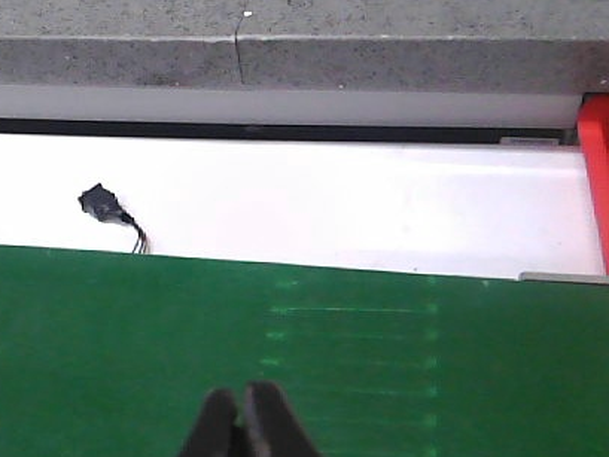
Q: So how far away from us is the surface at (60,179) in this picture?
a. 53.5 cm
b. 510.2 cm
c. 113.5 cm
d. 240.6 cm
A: a
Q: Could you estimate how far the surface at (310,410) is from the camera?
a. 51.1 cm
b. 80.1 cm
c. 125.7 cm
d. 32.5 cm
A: d
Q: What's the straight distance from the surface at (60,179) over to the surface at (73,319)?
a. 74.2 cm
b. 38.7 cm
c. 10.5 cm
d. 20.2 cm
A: d
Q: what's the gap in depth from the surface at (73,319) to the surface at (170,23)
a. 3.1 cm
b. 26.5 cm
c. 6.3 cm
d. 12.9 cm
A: d
